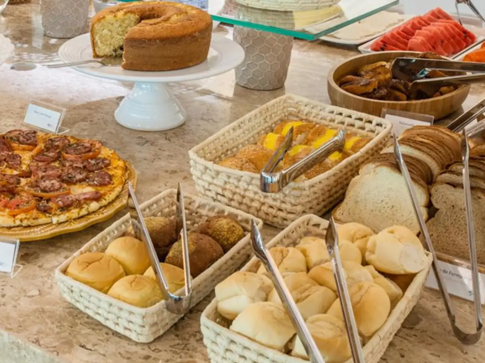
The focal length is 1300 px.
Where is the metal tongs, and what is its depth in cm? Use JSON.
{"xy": [430, 247], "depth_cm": 156.5}
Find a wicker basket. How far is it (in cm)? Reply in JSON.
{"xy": [155, 313], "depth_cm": 149.4}
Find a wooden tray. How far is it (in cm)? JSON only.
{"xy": [23, 234], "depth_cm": 167.9}
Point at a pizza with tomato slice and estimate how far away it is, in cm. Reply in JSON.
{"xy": [20, 179], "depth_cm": 181.0}
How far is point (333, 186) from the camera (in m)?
1.728
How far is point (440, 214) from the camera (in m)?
1.634
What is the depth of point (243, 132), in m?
1.865
